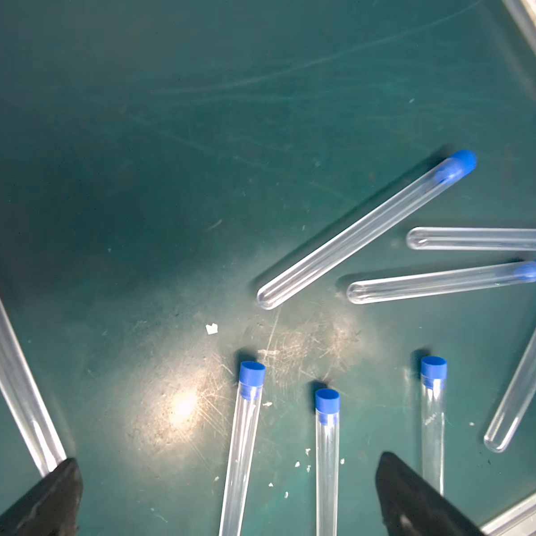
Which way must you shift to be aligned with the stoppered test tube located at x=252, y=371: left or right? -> I'm going with right.
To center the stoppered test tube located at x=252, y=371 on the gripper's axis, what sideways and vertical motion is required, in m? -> Move the gripper 0.01 meters right and 0.04 meters down.
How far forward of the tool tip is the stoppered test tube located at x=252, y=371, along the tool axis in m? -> About 0.08 meters along the axis.
